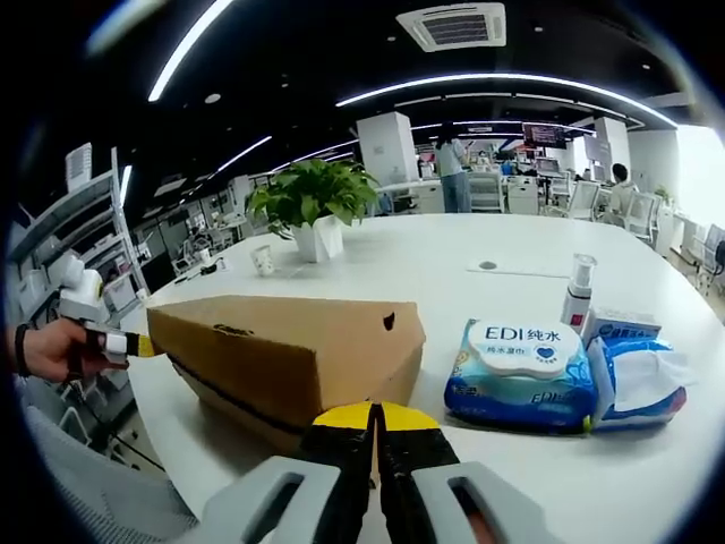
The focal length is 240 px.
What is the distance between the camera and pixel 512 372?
0.159 meters

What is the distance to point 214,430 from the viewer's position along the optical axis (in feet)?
0.679

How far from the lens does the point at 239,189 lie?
4970mm

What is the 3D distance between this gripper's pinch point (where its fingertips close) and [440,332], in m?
0.203

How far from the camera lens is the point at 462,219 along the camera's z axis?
0.885m

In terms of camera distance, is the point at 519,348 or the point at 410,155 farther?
the point at 410,155

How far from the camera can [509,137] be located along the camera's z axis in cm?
445.7

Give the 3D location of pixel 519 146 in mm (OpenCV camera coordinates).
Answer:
(3627, -3678, 4426)

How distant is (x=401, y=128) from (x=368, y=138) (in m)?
0.790

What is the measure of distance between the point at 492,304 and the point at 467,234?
0.418 m

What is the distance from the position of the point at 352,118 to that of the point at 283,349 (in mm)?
5926

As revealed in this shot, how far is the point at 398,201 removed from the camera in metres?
4.302

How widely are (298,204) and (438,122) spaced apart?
237.99 inches

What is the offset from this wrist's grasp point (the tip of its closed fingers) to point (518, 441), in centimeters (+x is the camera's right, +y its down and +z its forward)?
(11.4, 7.7, 2.5)

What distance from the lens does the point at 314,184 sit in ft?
1.858

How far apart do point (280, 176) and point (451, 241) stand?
494mm

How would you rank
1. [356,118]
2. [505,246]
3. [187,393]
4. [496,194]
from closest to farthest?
[187,393] < [505,246] < [496,194] < [356,118]

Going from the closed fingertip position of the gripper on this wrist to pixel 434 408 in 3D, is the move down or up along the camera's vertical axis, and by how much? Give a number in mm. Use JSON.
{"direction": "down", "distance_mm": 60}

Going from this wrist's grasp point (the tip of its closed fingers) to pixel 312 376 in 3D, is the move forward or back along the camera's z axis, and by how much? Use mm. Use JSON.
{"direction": "back", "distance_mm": 36}

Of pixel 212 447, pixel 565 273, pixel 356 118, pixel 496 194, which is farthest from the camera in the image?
pixel 356 118

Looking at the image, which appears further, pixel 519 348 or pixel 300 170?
pixel 300 170

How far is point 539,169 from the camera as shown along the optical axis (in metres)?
2.378

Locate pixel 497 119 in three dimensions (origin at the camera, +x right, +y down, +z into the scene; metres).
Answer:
(3.010, -4.265, 4.198)

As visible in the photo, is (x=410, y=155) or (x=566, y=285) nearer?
(x=566, y=285)

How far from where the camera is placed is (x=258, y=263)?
2.167 ft

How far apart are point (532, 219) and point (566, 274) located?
0.530 meters

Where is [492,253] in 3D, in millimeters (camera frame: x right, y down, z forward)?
(282, -94, 528)
